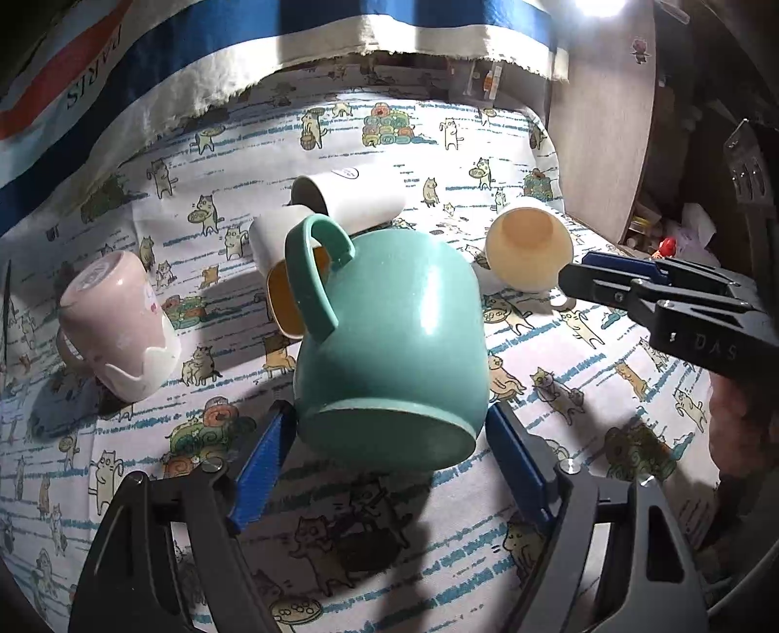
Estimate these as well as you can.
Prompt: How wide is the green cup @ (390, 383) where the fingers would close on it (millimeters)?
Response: 70 millimeters, roughly.

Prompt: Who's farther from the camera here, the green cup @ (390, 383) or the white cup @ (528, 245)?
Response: Probably the white cup.

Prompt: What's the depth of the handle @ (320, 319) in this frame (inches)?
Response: Looks like 4.0 inches.

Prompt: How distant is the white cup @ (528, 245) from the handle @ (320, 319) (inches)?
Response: Looks like 7.9 inches.

